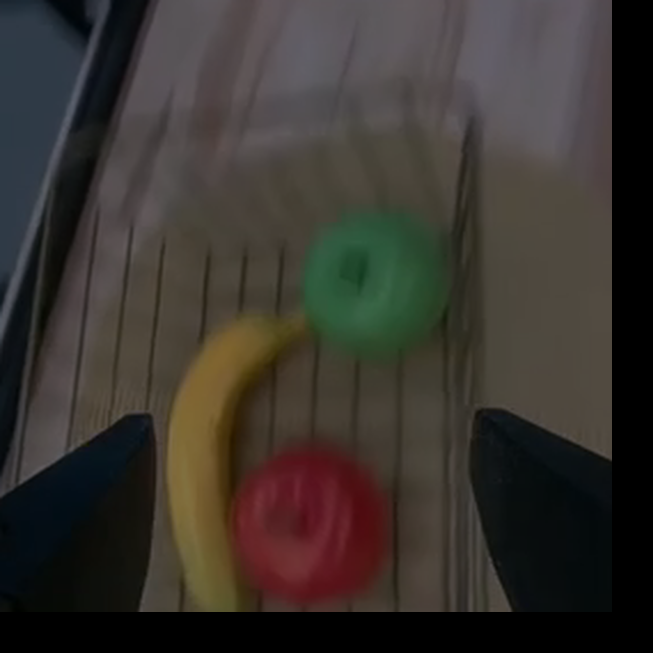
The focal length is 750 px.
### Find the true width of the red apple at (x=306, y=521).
7.7 centimeters

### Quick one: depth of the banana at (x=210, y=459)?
41.5 centimeters

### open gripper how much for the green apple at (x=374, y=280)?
7.5 centimeters

